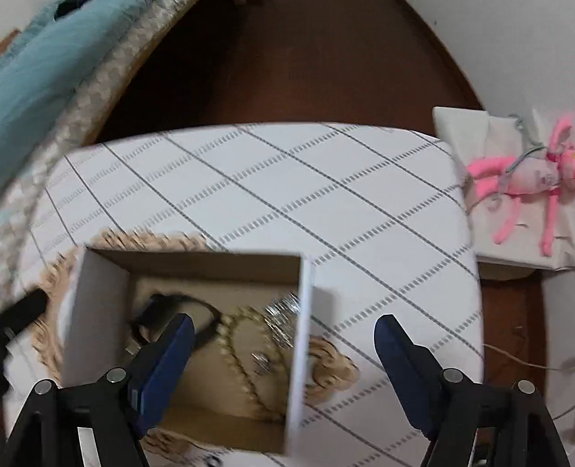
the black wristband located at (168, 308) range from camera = 219 mm.
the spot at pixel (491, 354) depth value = 530 mm.
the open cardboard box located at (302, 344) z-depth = 141 mm.
